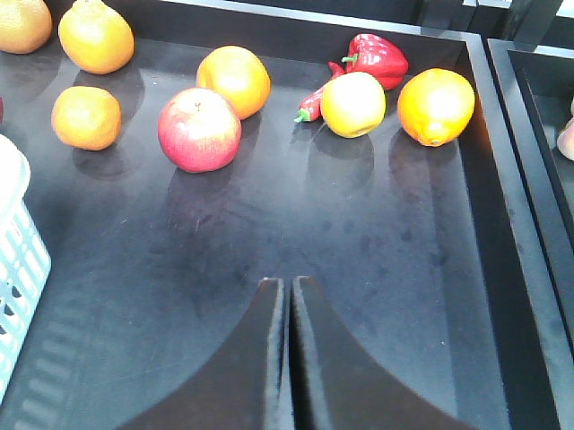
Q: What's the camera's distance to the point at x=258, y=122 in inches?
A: approx. 24.0 inches
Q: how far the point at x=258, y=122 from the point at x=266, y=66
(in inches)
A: approx. 4.9 inches
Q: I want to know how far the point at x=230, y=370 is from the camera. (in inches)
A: approx. 3.0 inches
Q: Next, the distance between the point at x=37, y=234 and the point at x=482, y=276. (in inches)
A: approx. 17.1 inches
